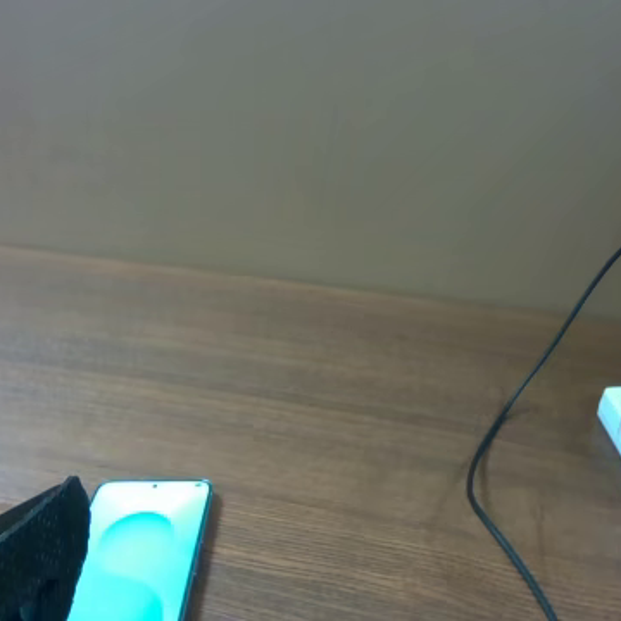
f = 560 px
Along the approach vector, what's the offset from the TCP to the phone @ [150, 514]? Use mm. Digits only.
164

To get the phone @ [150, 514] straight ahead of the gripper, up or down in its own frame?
down

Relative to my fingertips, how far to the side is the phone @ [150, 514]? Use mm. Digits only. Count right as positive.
-118

